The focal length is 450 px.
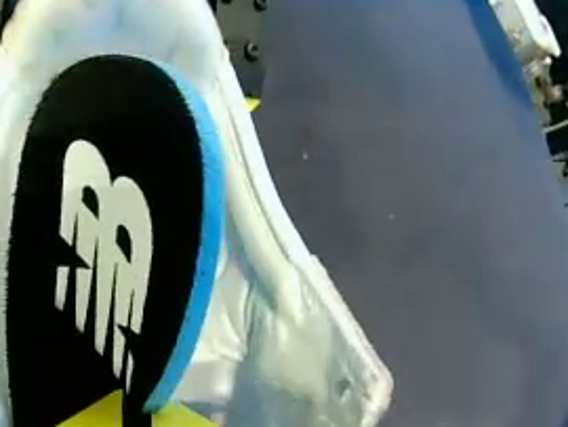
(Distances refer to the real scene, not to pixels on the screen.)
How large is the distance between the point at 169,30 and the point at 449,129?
257 millimetres

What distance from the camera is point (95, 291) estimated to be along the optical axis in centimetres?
9.7

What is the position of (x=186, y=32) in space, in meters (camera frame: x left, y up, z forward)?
(0.021, 0.043, 0.098)

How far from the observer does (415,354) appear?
245mm

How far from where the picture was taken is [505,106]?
0.362 metres

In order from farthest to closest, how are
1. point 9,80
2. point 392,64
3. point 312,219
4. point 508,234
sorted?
1. point 508,234
2. point 392,64
3. point 312,219
4. point 9,80

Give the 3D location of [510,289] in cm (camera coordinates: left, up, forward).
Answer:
(-17.6, -5.3, 30.4)

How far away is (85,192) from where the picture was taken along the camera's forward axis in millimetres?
95

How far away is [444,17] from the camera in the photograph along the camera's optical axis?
352 mm

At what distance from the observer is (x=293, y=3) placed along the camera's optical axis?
0.873 feet

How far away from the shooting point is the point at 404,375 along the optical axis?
0.238 m

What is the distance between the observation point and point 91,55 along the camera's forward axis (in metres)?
0.092

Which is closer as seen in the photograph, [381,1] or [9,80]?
[9,80]

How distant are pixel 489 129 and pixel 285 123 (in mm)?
199

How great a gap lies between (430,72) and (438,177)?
84mm

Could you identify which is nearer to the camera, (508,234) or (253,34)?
(253,34)

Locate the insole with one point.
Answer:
(104,236)

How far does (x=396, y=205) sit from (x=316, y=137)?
63mm
